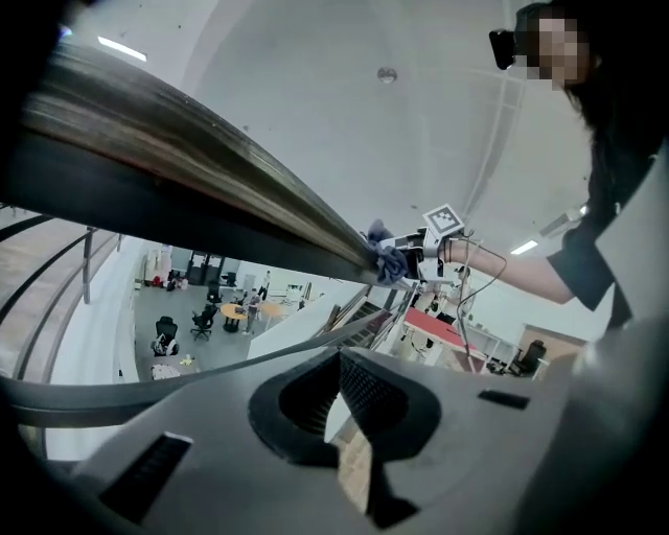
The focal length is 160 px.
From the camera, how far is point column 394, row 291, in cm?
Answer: about 110.7 centimeters
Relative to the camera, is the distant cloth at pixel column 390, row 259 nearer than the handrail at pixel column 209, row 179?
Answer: no
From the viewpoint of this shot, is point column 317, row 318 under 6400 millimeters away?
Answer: yes
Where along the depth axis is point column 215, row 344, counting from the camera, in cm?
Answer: about 406.0 centimeters
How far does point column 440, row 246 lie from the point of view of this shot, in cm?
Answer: about 30.9 centimeters
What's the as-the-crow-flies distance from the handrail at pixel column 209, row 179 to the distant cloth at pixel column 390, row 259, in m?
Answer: about 0.343 meters
